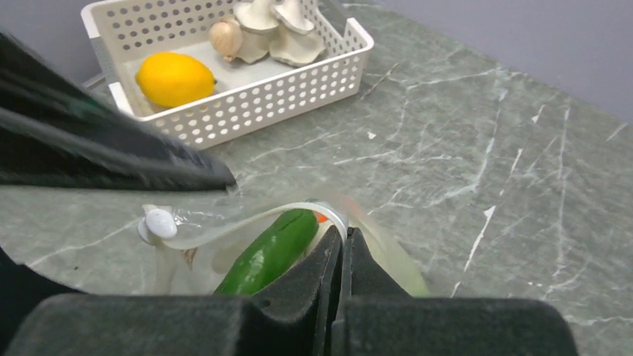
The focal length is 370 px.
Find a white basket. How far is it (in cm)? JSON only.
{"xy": [272, 90], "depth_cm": 42.8}
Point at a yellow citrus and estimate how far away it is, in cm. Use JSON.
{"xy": [175, 79], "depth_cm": 43.1}
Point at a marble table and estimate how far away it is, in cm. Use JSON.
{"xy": [521, 181], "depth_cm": 48.2}
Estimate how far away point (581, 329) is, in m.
0.385
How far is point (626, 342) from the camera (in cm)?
38.4
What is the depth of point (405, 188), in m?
0.454
